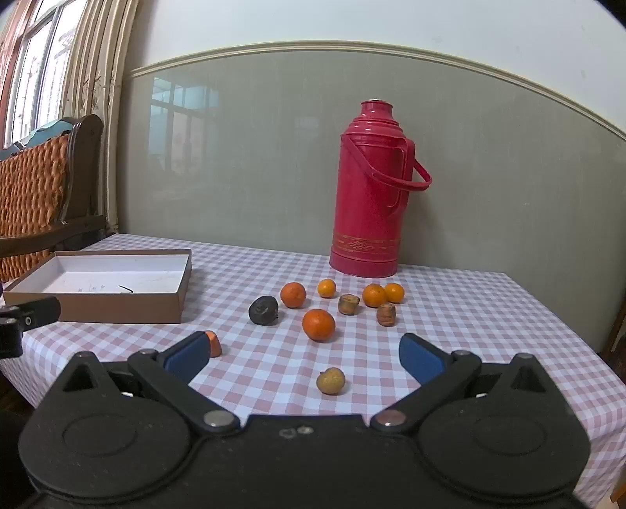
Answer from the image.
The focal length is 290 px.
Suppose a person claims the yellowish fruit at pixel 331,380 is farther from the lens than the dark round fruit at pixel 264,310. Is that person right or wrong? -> wrong
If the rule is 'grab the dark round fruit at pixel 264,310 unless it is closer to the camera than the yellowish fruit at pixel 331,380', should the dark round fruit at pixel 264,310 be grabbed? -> yes
